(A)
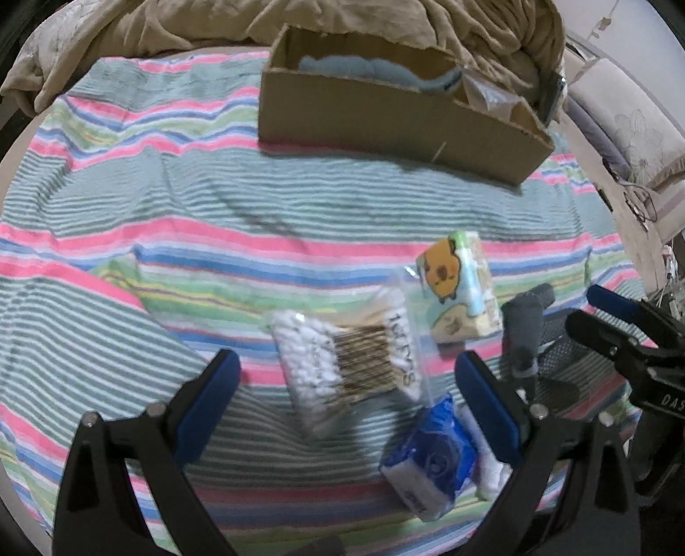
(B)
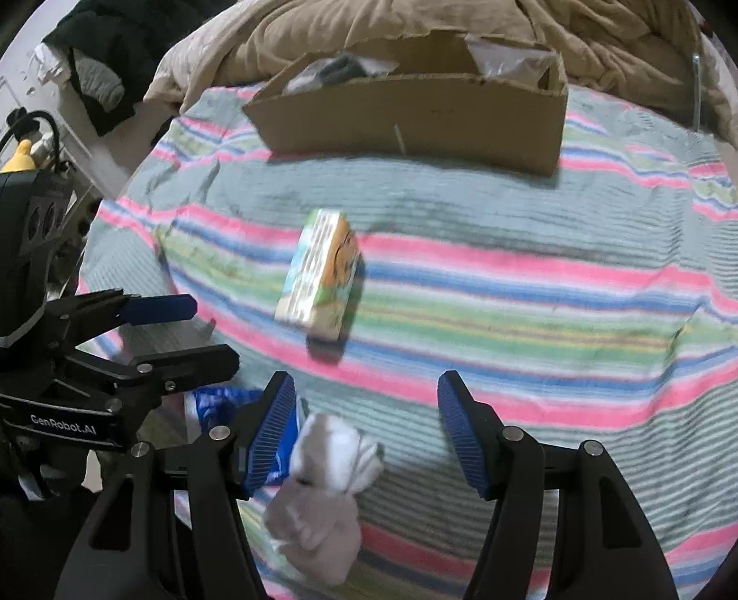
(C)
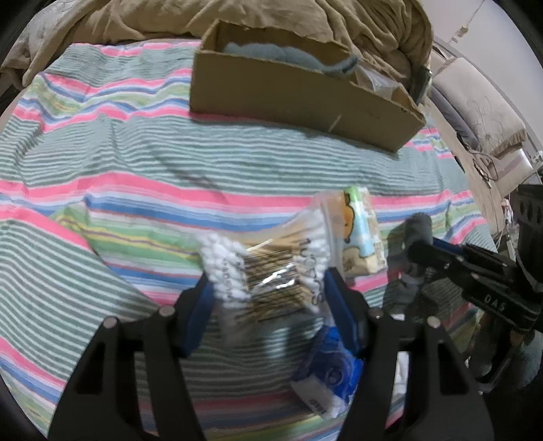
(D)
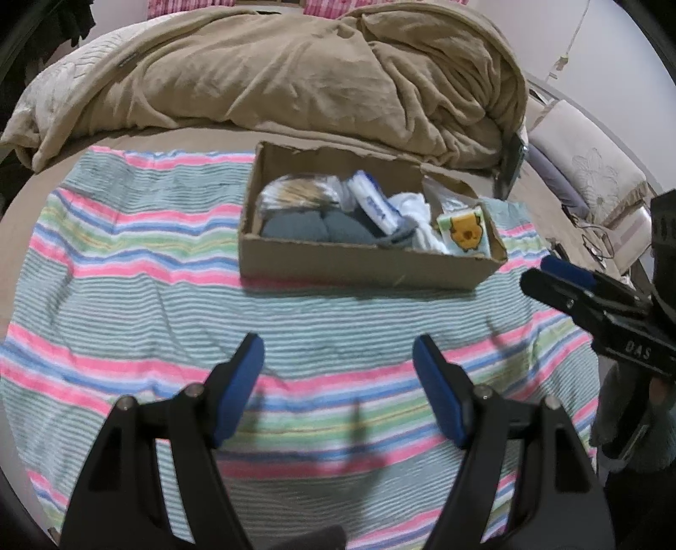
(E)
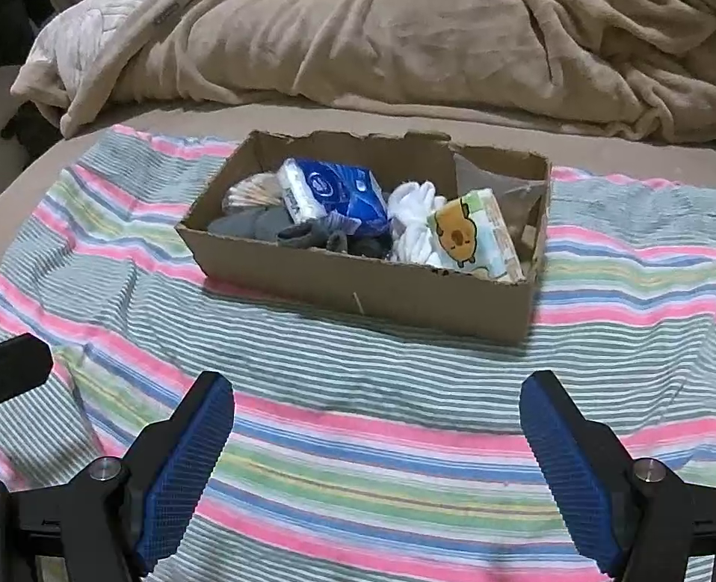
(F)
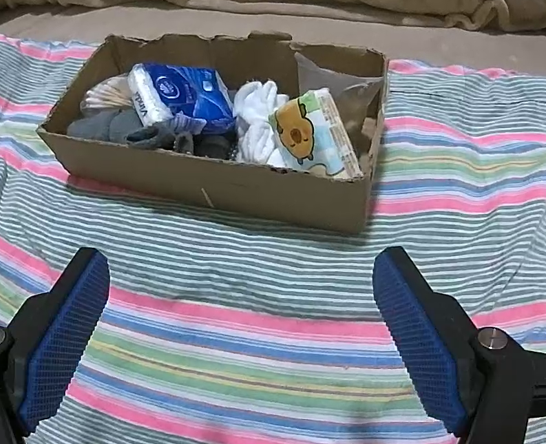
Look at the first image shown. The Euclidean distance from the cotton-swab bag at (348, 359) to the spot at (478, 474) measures 13.4 cm.
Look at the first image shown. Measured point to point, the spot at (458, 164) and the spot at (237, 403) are 23.9 cm apart.
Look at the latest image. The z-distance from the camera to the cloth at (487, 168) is 31.4 cm.
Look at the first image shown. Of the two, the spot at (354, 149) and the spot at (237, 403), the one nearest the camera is the spot at (237, 403).
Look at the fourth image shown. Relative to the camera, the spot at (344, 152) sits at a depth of 24.8 cm.
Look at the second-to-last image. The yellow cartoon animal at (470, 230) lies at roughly 25.6 cm from the camera.
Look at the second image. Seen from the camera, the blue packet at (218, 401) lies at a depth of 14.8 cm.
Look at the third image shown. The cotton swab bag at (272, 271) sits 10.2 cm from the camera.
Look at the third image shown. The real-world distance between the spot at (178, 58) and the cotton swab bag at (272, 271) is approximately 29.0 cm.
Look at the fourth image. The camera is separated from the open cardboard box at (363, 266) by 20.8 cm.
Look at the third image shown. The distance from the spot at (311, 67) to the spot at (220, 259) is 15.6 cm.
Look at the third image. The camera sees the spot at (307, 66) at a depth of 13.3 cm.
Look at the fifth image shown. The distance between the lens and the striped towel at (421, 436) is 27.0 cm.
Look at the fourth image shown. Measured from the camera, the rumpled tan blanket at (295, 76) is 34.8 cm away.
